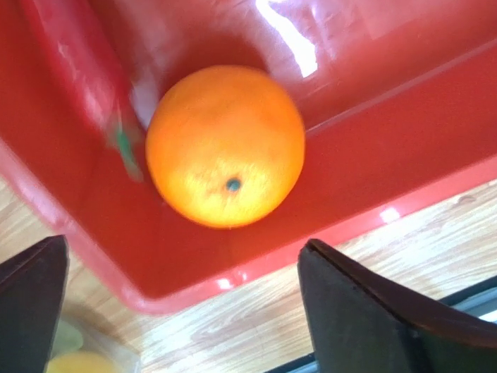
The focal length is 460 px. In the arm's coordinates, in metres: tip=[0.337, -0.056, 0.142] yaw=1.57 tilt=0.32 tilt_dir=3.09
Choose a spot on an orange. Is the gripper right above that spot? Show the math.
Orange: at (225, 146)
Where the gripper would land: (178, 162)
Gap right in the image ≈ 0.020 m
Gap up in the image ≈ 0.008 m
Image right, in the arm's axes = (cos(yaw), sin(yaw)) = (cos(1.57), sin(1.57)) = (0.001, 1.000)
Image up, in the arm's axes = (-sin(yaw), cos(yaw)) = (-1.000, 0.001)
Move = gap right · image right + gap up · image up = 0.020 · (0.001, 1.000) + 0.008 · (-1.000, 0.001) = (-0.008, 0.020) m
Goal = tip + move = (0.337, -0.056) + (-0.008, 0.020) = (0.329, -0.036) m
Length of the move = √((-0.008)² + 0.020²) = 0.022 m
Lined up (within 0.02 m)? 0.022 ≥ 0.02, so no
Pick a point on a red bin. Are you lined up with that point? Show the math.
Red bin: at (425, 142)
Where the gripper would land: (178, 162)
Gap right in the image ≈ 0.117 m
Gap up in the image ≈ -0.001 m
Image right, in the arm's axes = (cos(yaw), sin(yaw)) = (cos(1.57), sin(1.57)) = (0.001, 1.000)
Image up, in the arm's axes = (-sin(yaw), cos(yaw)) = (-1.000, 0.001)
Move = gap right · image right + gap up · image up = 0.117 · (0.001, 1.000) + (-0.001) · (-1.000, 0.001) = (0.001, 0.117) m
Goal = tip + move = (0.337, -0.056) + (0.001, 0.117) = (0.338, 0.061) m
Length of the move = √(0.001² + 0.117²) = 0.117 m
Lined up (within 0.02 m)? 0.117 ≥ 0.02, so no
